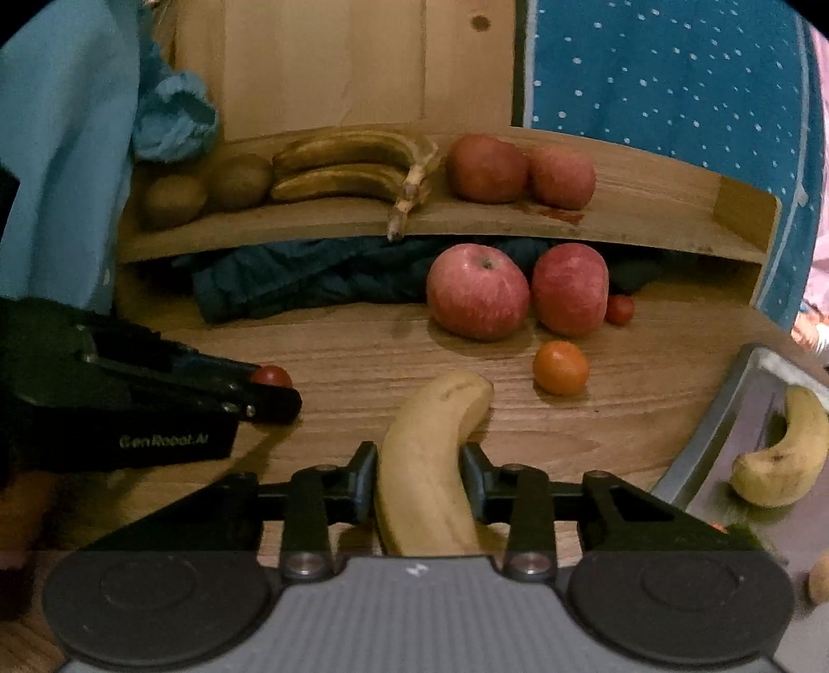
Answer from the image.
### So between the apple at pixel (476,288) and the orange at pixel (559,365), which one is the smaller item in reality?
orange

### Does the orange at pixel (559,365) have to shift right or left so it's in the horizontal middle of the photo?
left

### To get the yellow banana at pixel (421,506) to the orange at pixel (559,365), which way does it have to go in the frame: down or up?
up

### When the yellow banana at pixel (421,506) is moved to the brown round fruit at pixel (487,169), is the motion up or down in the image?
up

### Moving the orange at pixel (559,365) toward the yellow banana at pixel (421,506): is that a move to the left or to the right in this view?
left

